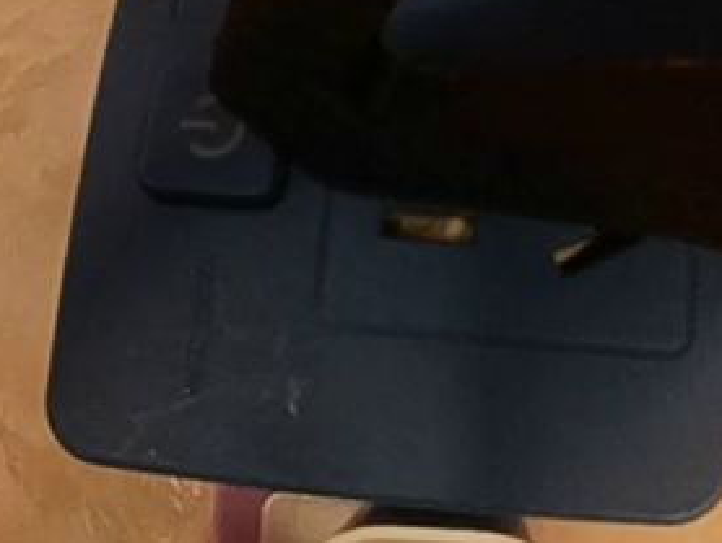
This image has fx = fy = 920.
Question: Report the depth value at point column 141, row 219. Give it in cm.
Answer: Depth: 8.9 cm.

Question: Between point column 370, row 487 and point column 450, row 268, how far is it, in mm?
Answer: It comes to 21 mm.

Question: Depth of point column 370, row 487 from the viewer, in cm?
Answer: Point column 370, row 487 sits about 8.3 cm away.

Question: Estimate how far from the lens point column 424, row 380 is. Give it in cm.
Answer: It's 8.3 cm away.

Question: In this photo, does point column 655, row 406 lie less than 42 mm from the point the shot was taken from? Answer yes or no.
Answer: no

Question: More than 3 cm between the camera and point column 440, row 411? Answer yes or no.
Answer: yes

